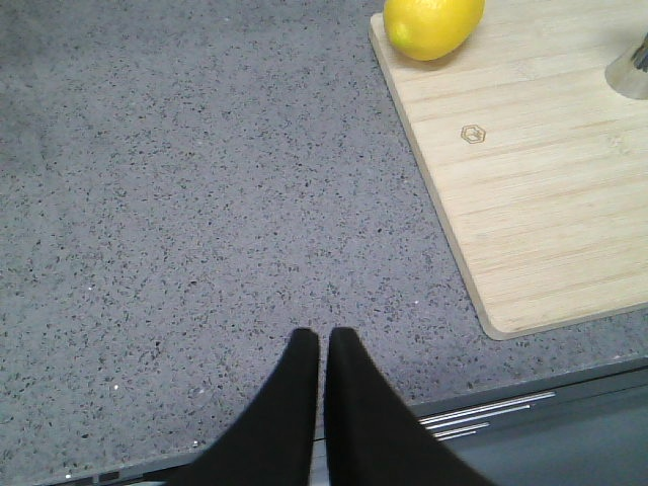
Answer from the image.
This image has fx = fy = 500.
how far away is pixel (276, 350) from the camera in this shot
0.30 m

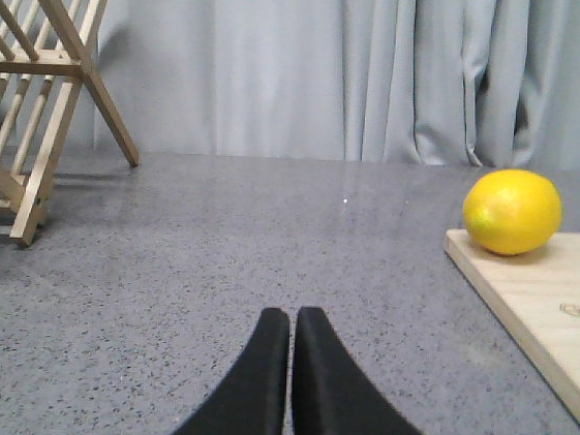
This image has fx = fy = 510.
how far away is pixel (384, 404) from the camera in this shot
0.08 m

